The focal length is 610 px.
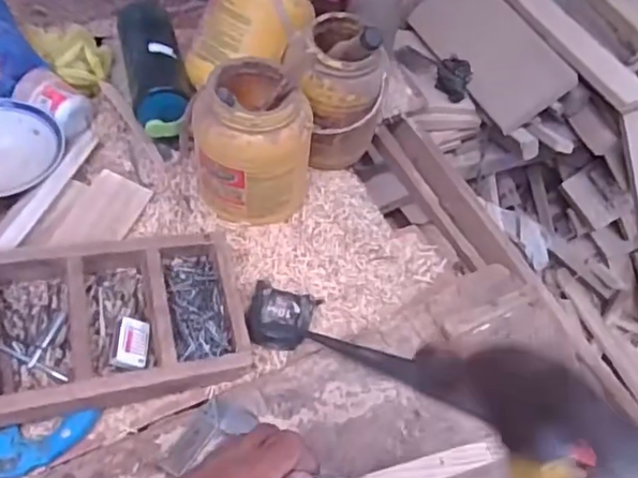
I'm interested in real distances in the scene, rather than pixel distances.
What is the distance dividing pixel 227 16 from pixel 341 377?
0.551 metres

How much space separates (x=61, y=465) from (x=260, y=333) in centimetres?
26.4

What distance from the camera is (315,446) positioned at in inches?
28.28

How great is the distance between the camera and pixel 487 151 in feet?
4.569

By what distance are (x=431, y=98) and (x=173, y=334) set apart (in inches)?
33.25

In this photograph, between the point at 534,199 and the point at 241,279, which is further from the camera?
the point at 534,199

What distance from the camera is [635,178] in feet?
4.306

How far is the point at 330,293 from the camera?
34.14 inches

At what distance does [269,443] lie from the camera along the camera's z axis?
1.441ft

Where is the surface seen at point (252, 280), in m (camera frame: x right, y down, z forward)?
(-0.090, 0.057, 0.842)

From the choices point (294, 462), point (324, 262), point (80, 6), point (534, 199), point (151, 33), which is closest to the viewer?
point (294, 462)

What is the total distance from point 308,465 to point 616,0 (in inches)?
50.49

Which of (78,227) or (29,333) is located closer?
(29,333)

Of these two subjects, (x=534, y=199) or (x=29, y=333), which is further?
(x=534, y=199)

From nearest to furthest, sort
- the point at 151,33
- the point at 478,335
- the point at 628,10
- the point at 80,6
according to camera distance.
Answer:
the point at 478,335 < the point at 151,33 < the point at 80,6 < the point at 628,10

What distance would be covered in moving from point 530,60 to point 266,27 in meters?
0.677

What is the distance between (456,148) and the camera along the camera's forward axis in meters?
1.377

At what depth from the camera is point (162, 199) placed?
89.1cm

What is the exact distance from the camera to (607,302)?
1.534 meters

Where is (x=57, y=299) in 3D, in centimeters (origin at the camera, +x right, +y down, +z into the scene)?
(-31.2, 7.3, 75.4)

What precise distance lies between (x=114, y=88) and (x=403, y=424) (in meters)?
0.679

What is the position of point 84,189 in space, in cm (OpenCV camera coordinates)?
(-32.1, -6.8, 86.2)

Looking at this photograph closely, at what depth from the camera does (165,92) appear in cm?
90.6
